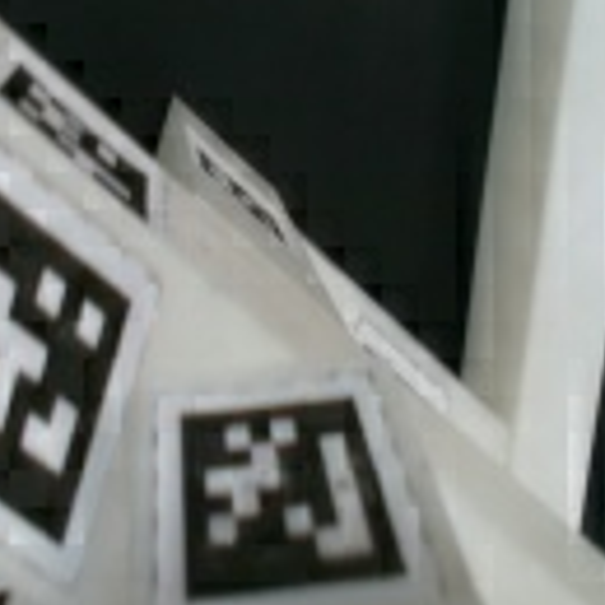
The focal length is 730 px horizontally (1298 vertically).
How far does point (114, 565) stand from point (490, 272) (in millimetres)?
128

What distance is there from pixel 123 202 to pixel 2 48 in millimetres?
20

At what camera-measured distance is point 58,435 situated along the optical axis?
87 mm

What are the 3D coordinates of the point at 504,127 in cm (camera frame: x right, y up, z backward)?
(5.1, 2.5, -19.1)

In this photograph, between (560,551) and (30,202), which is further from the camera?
(560,551)

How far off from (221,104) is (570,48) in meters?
0.080

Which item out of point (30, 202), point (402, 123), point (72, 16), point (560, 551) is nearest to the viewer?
point (30, 202)

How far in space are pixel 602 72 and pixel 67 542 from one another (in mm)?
133

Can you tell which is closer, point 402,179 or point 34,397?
point 34,397

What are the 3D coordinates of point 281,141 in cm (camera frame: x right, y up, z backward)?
(-0.5, 2.3, -18.7)

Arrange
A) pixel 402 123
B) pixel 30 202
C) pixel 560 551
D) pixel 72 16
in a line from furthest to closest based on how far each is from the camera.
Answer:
pixel 402 123 > pixel 72 16 > pixel 560 551 > pixel 30 202

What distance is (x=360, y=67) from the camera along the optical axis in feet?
0.618

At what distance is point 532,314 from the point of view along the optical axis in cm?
17.6

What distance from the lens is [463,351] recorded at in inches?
8.10

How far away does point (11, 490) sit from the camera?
0.283ft

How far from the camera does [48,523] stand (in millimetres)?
88

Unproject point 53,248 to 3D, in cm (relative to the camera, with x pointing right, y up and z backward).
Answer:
(-2.9, 0.3, -8.3)

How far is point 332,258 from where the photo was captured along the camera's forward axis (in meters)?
0.194

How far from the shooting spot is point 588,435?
18.3cm

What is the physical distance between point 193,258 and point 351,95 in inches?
4.22

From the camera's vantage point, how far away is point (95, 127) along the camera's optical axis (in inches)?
3.64

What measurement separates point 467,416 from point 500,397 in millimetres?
14

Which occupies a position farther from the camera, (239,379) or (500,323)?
(500,323)
